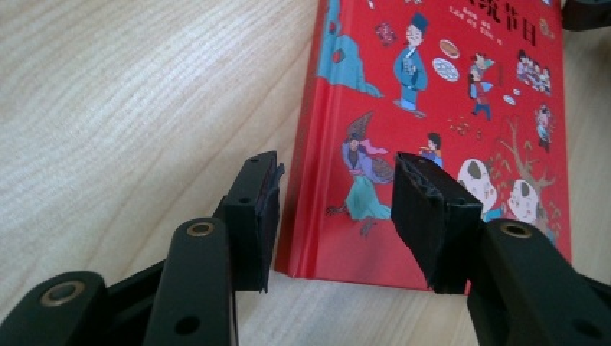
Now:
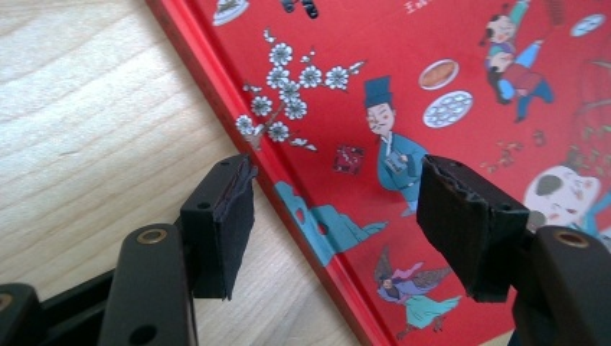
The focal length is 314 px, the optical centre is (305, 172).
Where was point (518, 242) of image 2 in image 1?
on the gripper
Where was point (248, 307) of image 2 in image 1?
out of view
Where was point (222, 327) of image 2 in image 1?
out of view
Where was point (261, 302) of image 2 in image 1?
out of view
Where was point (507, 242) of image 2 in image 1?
on the gripper
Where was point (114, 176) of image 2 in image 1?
out of view
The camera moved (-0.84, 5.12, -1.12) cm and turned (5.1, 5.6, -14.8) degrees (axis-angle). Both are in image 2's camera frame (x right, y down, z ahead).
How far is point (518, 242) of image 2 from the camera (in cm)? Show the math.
Same point in image 1: it moves with the camera, so can't triangulate
Estimated depth: about 6.2 cm
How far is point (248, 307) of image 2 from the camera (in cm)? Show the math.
Same point in image 1: out of view, so can't triangulate
Estimated depth: about 11.1 cm
